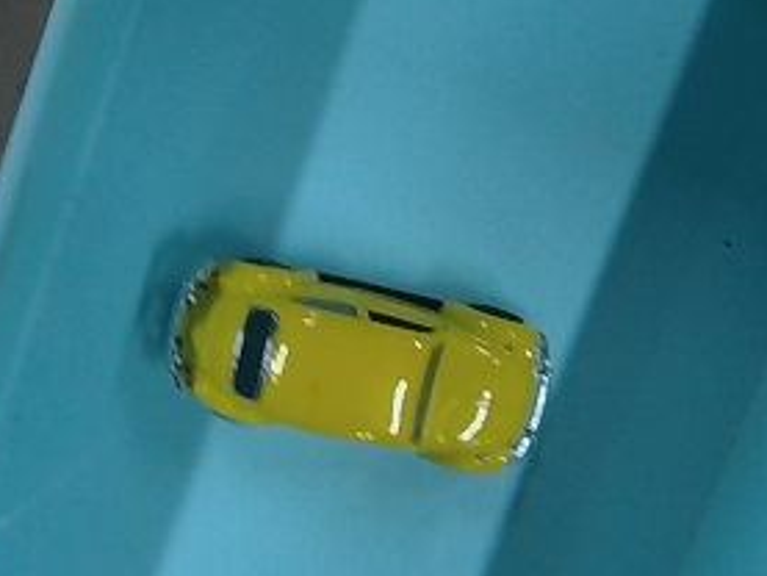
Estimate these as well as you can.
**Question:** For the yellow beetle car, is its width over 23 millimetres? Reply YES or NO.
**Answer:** YES

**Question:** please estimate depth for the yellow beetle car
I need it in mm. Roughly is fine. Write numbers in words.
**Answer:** three hundred fifty-six millimetres

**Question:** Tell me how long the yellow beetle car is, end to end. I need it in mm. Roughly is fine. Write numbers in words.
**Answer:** one hundred ten millimetres

